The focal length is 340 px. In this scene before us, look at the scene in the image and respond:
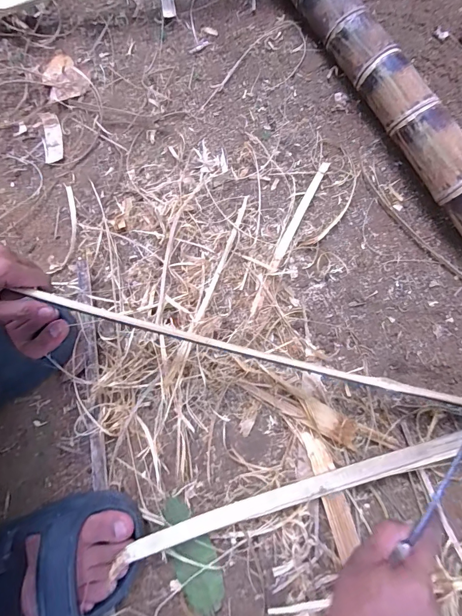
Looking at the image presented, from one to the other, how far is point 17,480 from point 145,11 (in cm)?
78.1

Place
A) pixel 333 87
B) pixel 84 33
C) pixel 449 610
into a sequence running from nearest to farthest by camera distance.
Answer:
pixel 449 610 → pixel 333 87 → pixel 84 33

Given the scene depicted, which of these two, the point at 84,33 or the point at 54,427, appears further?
the point at 84,33

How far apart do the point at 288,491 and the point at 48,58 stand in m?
0.796

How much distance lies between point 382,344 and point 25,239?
55.2 cm

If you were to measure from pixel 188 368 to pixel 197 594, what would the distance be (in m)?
0.244

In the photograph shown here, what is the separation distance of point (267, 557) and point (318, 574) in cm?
6.0

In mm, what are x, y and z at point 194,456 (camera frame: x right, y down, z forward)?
(-43, 176, 481)

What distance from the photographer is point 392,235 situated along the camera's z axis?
491 millimetres

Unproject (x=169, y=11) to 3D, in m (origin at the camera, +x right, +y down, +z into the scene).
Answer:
(-0.116, -0.564, 0.550)

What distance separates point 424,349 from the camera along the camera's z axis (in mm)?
474

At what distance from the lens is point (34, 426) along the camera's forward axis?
488 millimetres

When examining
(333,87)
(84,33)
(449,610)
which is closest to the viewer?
(449,610)

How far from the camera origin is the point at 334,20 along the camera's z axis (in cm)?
44.4

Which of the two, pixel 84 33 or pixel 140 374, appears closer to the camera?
pixel 140 374

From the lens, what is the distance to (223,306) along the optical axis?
1.623 feet

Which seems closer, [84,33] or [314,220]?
[314,220]

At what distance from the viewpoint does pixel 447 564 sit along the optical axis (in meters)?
0.436

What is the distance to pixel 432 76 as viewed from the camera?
49.0cm

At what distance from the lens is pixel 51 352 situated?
1.530ft

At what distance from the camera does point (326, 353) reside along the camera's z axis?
48.3 centimetres

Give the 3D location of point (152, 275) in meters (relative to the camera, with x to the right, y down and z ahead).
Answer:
(-0.113, -0.057, 0.506)

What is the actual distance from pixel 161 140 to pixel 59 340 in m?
0.340
